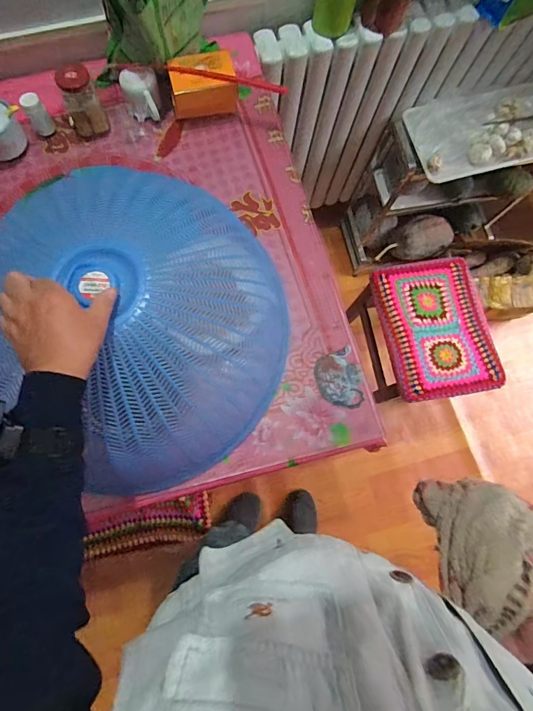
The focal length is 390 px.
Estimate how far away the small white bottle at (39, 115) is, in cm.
74.8
